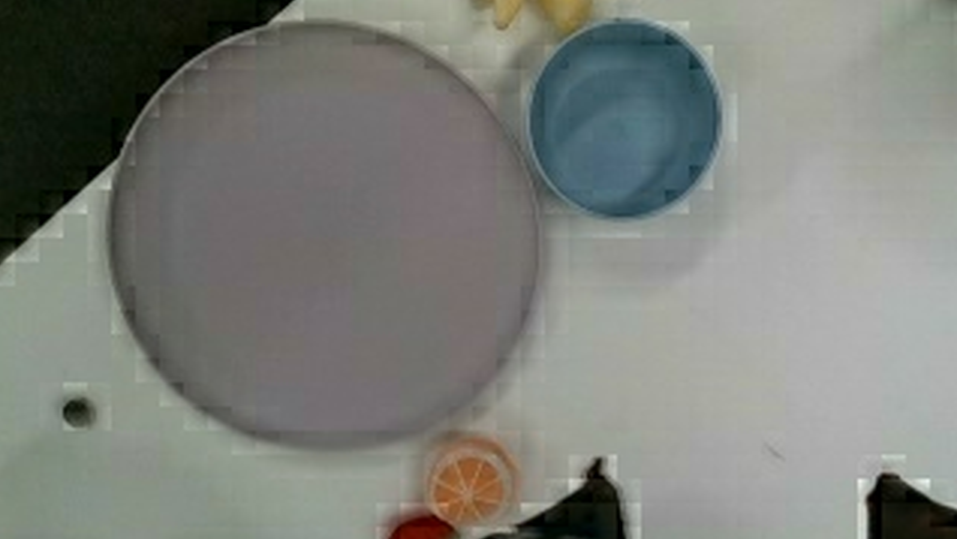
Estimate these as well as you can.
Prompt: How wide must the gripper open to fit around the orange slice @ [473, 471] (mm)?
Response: ~47 mm

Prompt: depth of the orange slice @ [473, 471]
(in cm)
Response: ~51.5 cm

